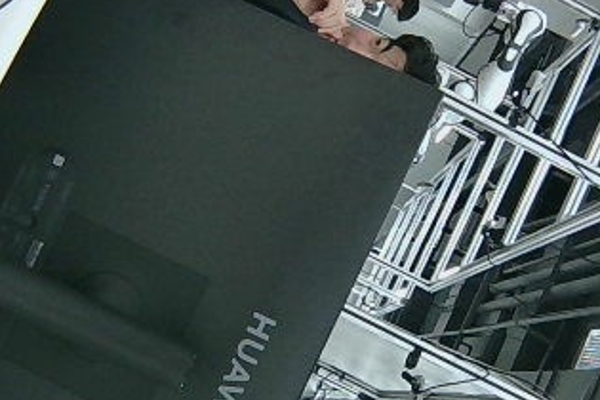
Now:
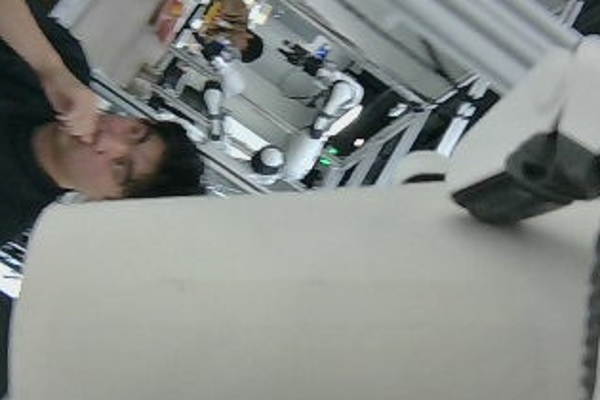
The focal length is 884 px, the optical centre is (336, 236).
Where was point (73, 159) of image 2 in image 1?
hidden
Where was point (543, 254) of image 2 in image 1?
out of view
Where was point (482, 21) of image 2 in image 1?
out of view
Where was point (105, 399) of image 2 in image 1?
out of view
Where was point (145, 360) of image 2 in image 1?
out of view
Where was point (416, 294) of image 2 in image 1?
out of view
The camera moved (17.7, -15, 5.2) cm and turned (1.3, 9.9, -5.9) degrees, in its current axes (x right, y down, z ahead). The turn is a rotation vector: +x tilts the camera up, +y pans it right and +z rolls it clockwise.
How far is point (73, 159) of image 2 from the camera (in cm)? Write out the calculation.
Same point in image 1: hidden, so can't triangulate
Estimated depth ≈ 150.2 cm
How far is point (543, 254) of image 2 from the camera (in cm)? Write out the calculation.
Same point in image 1: out of view, so can't triangulate
Estimated depth ≈ 14.1 cm
